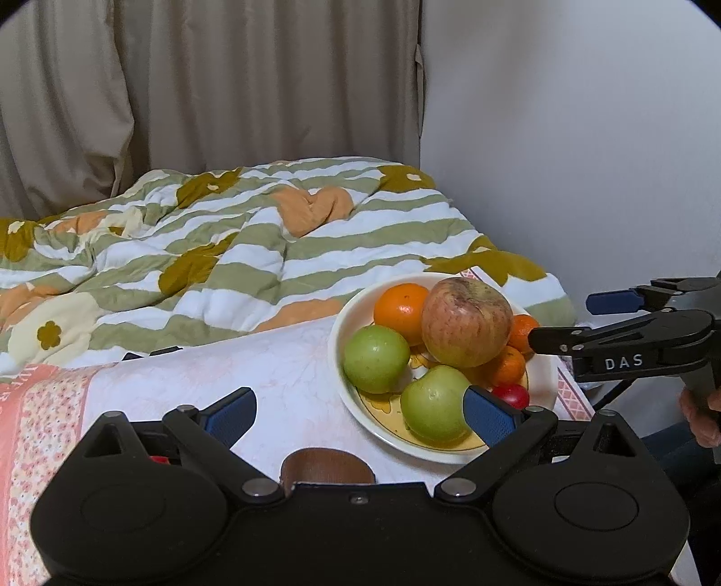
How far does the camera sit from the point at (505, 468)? approx. 6.8 centimeters
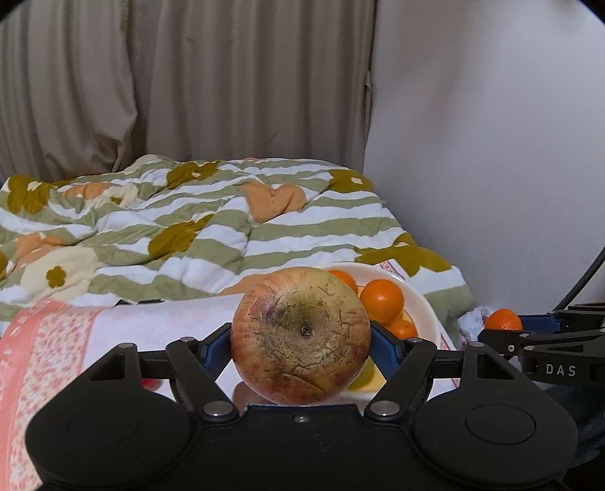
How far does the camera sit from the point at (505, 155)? approx. 56.9 centimeters
